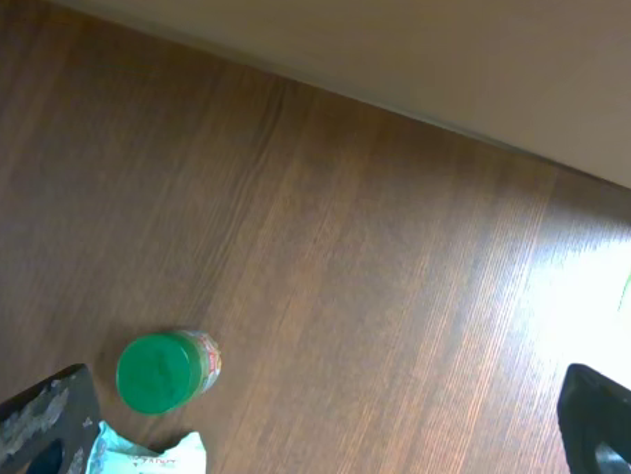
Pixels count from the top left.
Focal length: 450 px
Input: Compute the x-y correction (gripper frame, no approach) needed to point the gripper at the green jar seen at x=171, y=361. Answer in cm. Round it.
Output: 13 cm to the left, 19 cm down
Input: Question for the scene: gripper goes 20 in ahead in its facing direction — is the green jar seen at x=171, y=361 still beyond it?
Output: Nope
